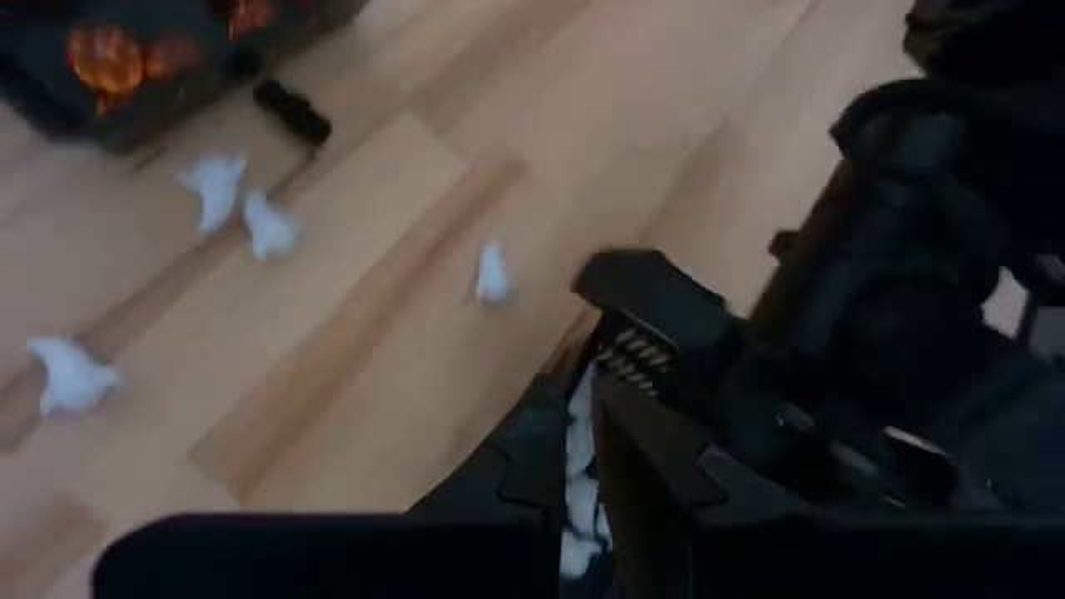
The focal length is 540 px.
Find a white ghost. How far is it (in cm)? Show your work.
Pixel: (79, 376)
Opposite edges: (73, 341), (76, 411)
Size in pixels = sqrt((76 - 73)**2 + (411 - 341)**2) = 70 px
True size ~ 2.5 cm
Distance = focal length * true size / size in pixels = 540 * 2.5 / 70 = 19.3 cm
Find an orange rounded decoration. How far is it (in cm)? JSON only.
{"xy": [105, 57], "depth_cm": 20.4}
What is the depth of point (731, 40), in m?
0.375
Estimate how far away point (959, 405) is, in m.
0.146
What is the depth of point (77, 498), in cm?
18.7
